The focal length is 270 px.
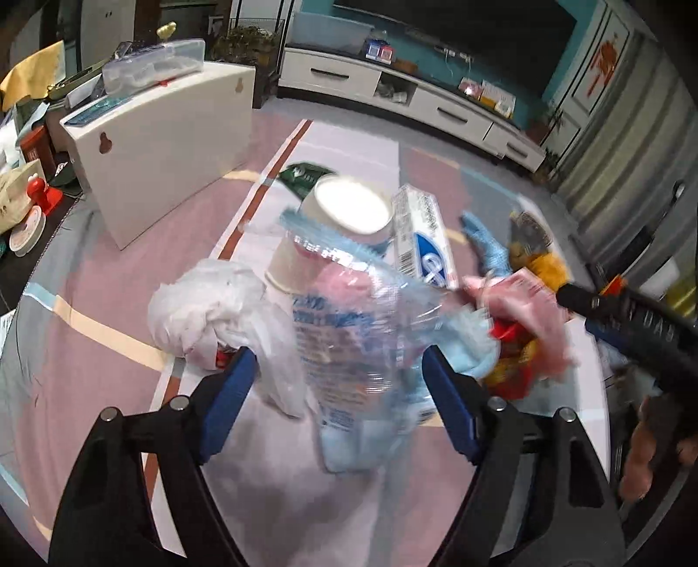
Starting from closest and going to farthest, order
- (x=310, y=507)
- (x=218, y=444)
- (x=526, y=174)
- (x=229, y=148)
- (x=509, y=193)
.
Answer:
(x=218, y=444), (x=310, y=507), (x=229, y=148), (x=509, y=193), (x=526, y=174)

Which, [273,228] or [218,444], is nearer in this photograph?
[218,444]

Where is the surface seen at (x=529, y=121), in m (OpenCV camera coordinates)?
(1.614, -1.358, 1.527)

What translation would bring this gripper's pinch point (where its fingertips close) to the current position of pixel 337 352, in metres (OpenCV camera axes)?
(-0.001, -0.001, -0.007)

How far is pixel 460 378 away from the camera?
3.37 inches

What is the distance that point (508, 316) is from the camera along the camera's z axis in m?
0.19

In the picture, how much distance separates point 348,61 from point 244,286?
1705 millimetres

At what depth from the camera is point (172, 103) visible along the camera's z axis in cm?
14.7

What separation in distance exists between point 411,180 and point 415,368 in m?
0.29

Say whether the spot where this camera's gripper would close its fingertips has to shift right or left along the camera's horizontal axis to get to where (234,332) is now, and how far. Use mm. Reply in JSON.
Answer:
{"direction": "left", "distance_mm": 55}

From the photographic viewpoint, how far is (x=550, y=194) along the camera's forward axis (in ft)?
6.26

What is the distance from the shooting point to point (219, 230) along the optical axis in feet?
0.74

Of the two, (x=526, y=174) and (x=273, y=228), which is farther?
(x=526, y=174)

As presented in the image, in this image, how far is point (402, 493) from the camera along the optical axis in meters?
0.14

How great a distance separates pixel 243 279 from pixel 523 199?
58.3 cm

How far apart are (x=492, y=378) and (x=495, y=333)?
38 mm

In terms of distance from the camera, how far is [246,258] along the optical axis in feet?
0.70

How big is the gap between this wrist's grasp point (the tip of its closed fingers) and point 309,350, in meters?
0.01

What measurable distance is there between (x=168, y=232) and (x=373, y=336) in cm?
20.7

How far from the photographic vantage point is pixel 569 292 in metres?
0.13

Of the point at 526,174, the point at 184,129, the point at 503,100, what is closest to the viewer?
the point at 184,129

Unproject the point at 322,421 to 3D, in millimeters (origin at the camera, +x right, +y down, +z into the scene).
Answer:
(-11, 92, 160)

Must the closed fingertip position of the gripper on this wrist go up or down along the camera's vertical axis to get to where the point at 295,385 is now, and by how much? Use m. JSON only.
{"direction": "down", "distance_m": 0.025}

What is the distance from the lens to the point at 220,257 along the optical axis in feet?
0.69

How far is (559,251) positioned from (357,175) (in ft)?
1.38

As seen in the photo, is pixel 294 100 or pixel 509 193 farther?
pixel 294 100

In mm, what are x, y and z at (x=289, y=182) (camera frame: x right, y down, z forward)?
(-54, -108, 274)
